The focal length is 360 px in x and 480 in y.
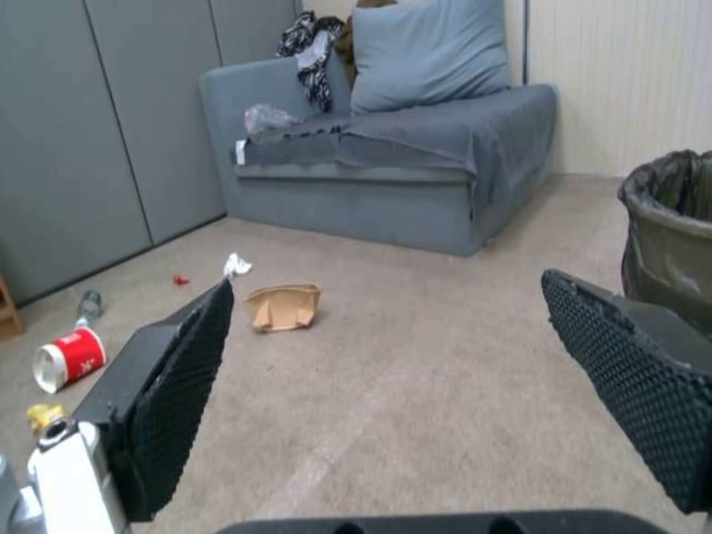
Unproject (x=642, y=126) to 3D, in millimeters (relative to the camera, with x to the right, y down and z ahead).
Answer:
(1056, -404, 1317)

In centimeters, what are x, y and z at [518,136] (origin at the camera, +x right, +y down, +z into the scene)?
(50.3, -31.3, 110.9)

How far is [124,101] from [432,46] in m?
1.304

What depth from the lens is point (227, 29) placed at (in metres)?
1.816

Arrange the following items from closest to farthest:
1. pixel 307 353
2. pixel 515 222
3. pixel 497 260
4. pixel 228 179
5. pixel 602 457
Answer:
pixel 602 457 < pixel 307 353 < pixel 497 260 < pixel 515 222 < pixel 228 179

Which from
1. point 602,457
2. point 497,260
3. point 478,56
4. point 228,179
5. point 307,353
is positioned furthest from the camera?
point 228,179

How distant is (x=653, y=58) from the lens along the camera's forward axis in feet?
4.078

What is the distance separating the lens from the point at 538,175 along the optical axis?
147.1cm

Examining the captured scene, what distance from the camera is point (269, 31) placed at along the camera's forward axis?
1.988 m

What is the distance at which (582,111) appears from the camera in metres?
1.421

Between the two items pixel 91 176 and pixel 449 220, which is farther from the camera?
pixel 91 176

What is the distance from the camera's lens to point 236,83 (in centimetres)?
175.3

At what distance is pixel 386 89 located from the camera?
1520 millimetres

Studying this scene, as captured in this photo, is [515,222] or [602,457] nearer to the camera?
[602,457]

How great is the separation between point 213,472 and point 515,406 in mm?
461

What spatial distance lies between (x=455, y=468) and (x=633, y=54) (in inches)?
55.19

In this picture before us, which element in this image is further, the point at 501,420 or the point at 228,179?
the point at 228,179

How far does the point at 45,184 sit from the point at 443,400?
5.196 feet

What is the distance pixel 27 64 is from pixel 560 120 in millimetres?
2031

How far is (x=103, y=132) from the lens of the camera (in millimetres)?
1485

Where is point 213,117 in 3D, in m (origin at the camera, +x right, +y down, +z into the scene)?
(-0.677, -0.558, 1.732)

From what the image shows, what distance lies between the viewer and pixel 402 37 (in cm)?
152.9

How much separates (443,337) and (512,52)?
1219 millimetres
